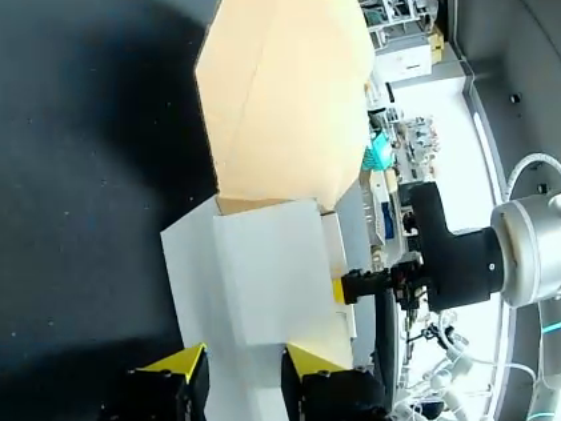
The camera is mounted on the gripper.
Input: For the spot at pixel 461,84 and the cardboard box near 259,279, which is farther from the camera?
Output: Looks like the spot at pixel 461,84.
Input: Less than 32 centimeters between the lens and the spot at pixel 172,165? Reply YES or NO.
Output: YES.
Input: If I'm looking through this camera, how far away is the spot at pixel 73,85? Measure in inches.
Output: I'd estimate 3.8 inches.
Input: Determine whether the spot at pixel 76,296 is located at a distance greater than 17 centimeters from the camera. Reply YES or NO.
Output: NO.
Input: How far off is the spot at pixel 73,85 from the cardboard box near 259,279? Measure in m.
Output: 0.123 meters or so.
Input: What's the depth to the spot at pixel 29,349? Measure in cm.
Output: Somewhere near 5.9 centimeters.
